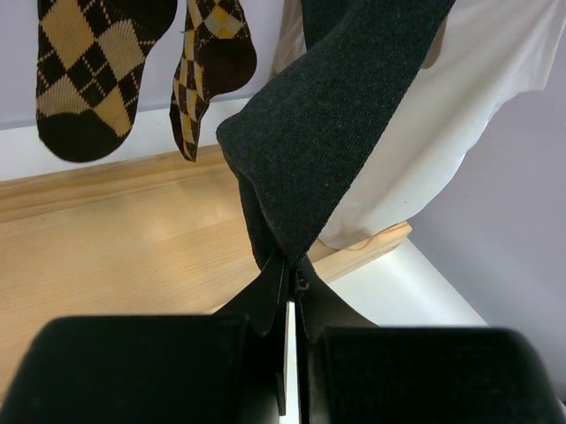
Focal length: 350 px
Q1. For this image, determine the depth of the dark sock at (x=336, y=115). Report lengths in cm. Answer in JSON.
A1. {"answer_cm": 12}

Q2. how far behind the surface at (x=75, y=28), depth-wise, is the surface at (x=350, y=233) (cm)? Answer in JSON.
A2. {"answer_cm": 24}

Q3. Find the distance between the dark sock at (x=336, y=115) and the tray at (x=106, y=256). Report lengths in cm. Answer in JSON.
A3. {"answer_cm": 36}

Q4. How far is the tray at (x=106, y=256) from me, looking through this camera (cm)? Answer in JSON.
A4. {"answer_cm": 39}

Q5. In this picture, how far from the camera is the surface at (x=269, y=323) (cm)? Answer in JSON.
A5. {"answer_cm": 7}

Q6. Quick one: the white cloth at (x=460, y=106) or the surface at (x=149, y=189), which is farther out from the camera? Answer in JSON.
A6. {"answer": "surface at (x=149, y=189)"}

